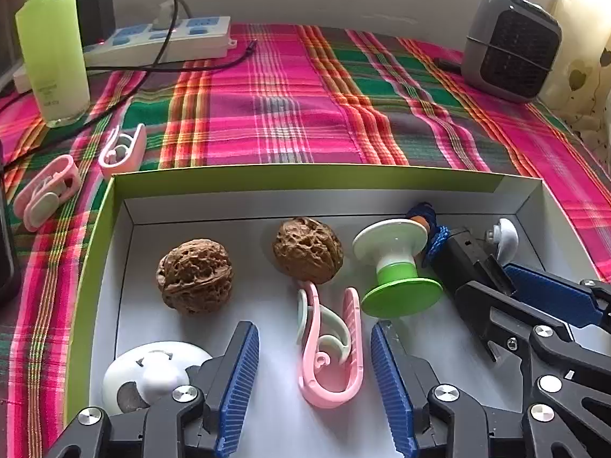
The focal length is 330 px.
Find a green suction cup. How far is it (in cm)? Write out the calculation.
Pixel: (387, 246)
Edges: (382, 221), (405, 315)
Apparent span = √((405 − 382)² + (315 − 221)²) = 97 px
Physical span ≈ 4.0 cm
Distance from the camera = focal length × physical span ÷ apparent span = 330 × 4.0 ÷ 97 = 13.6 cm
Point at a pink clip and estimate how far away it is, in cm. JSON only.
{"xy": [330, 378], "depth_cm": 11.2}
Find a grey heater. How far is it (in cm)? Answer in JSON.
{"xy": [512, 40], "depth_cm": 26.2}
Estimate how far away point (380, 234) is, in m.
0.131
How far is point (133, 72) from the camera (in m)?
0.247
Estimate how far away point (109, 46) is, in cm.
23.6
